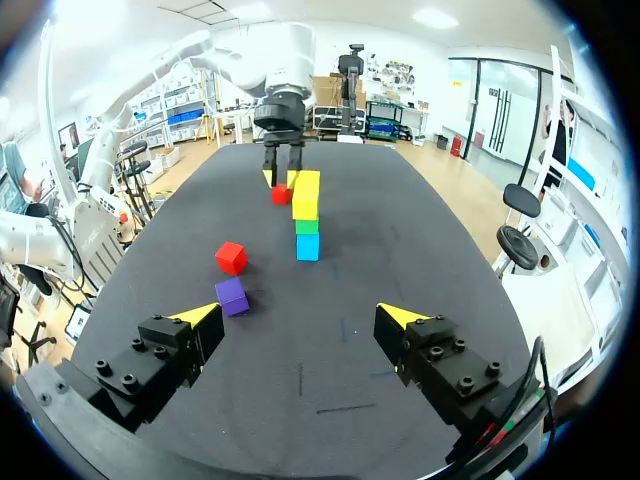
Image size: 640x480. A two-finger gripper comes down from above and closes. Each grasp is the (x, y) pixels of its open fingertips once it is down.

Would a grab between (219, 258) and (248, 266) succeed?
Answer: Yes

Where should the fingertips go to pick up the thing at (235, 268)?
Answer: [[211, 268], [255, 258]]

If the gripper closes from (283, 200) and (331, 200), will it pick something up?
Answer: Yes

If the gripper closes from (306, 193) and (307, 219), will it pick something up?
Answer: No

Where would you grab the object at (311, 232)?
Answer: [[287, 205], [325, 206]]

